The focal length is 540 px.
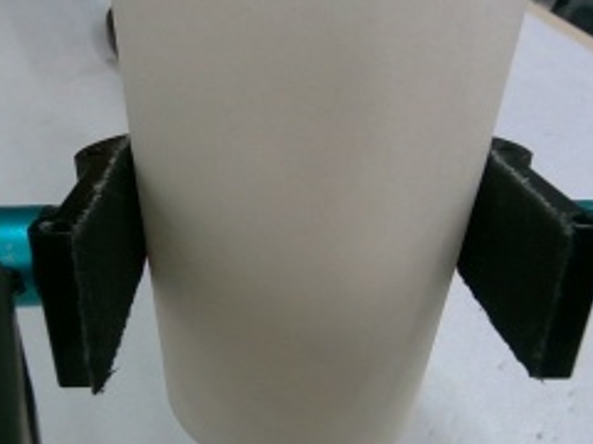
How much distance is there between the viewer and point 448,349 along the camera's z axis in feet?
0.747

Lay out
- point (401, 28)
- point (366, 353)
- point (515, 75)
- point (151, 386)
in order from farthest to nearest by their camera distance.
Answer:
point (515, 75), point (151, 386), point (366, 353), point (401, 28)

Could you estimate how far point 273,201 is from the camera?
7.6 cm

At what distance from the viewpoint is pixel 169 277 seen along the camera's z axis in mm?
93

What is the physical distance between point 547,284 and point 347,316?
1.16 inches

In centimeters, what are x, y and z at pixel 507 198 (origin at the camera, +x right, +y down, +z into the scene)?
(3.4, -0.4, 9.1)

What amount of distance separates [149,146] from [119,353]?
134mm

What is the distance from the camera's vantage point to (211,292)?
87 millimetres

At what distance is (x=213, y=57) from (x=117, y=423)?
15.0 centimetres

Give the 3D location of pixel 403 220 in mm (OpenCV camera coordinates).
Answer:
(16, 0, 82)

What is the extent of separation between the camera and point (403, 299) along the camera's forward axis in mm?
90

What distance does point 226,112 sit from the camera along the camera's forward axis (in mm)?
72

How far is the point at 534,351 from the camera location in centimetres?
8.5

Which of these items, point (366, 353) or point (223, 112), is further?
point (366, 353)

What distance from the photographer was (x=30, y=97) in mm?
278

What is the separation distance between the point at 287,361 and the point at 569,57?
430 mm

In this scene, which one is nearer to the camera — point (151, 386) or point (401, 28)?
point (401, 28)

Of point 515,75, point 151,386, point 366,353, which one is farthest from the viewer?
point 515,75

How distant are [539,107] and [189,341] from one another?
0.346 metres

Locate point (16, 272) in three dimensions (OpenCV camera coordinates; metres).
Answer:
(-0.043, 0.008, 0.079)

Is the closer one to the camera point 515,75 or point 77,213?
point 77,213

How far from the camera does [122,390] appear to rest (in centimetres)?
18.6
